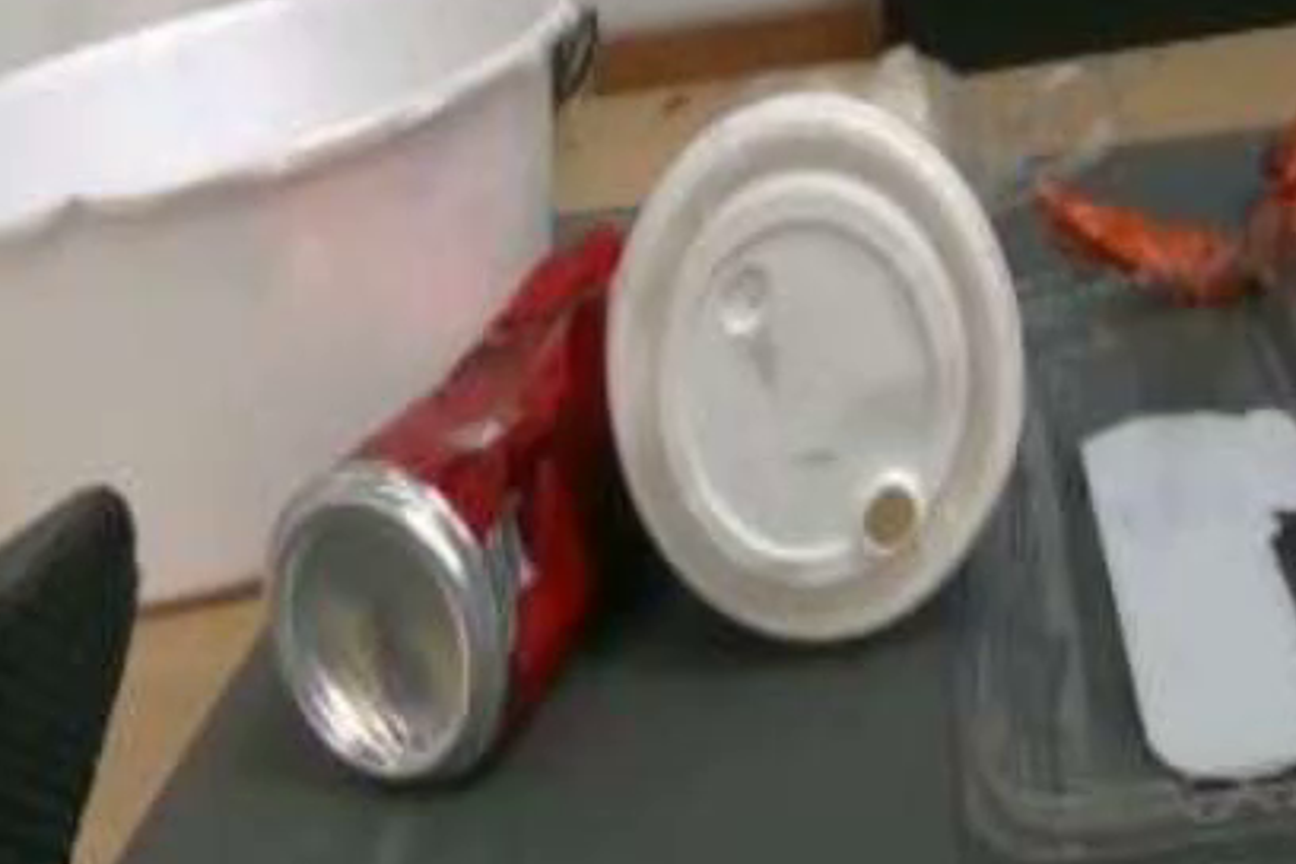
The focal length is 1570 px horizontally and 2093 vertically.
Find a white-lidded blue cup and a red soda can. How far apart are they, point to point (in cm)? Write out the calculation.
White-lidded blue cup: at (814, 363), depth ≈ 33.0 cm
Red soda can: at (462, 525), depth ≈ 31.2 cm
Offset in the image plane ≈ 7.6 cm
Depth offset = 33.0 - 31.2 = 1.8 cm
Total distance = √(offset in the image plane² + depth offset²) = √(7.6² + 1.8²) = 7.8 cm
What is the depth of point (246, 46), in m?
0.572
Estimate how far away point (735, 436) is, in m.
0.334
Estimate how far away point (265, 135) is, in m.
0.578
